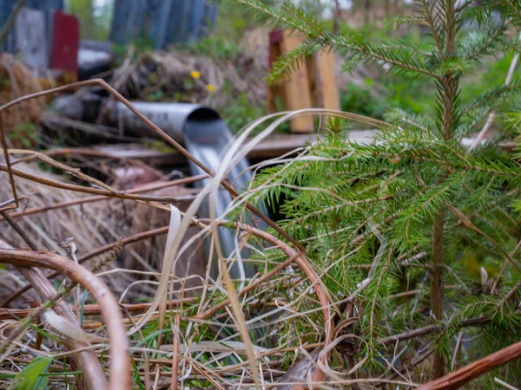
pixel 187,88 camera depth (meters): 4.01
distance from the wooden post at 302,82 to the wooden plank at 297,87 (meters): 0.04
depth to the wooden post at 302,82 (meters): 3.47
